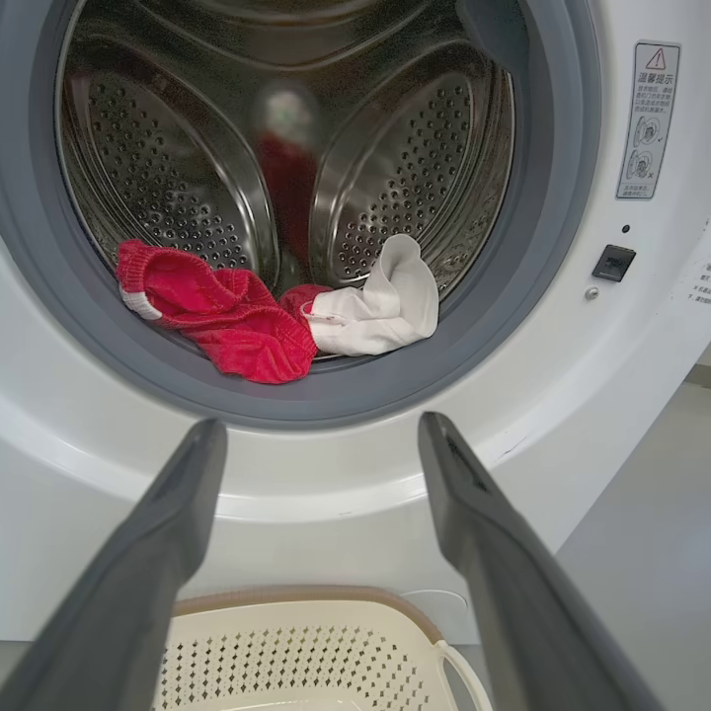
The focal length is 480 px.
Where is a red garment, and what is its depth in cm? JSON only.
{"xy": [211, 304], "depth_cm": 34.0}
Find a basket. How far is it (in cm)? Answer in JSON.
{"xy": [303, 648], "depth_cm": 42.2}
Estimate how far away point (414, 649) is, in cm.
39.7
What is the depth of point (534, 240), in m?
0.277
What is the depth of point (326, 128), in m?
0.493
